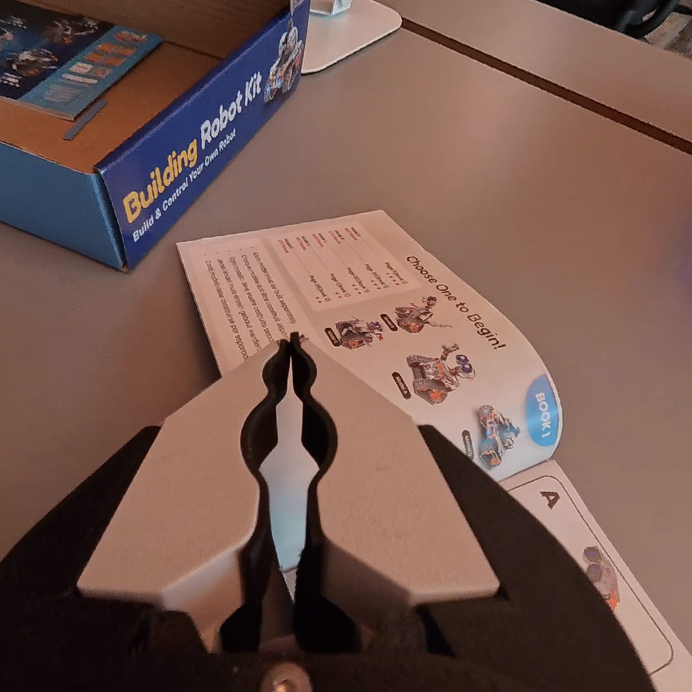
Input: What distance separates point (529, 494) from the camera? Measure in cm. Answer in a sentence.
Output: From the viewpoint of this photo, point (529, 494) is 18.9 cm away.
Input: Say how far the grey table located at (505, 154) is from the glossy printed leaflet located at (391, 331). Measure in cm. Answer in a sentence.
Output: The segment joining the grey table located at (505, 154) and the glossy printed leaflet located at (391, 331) has a length of 21.7 cm.
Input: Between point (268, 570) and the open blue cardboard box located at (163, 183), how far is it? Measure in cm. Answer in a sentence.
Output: A string stretched from the open blue cardboard box located at (163, 183) to point (268, 570) would measure 18.5 cm.
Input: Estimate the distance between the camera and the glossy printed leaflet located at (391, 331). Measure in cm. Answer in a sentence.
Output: The distance between the lens and the glossy printed leaflet located at (391, 331) is 19.7 cm.
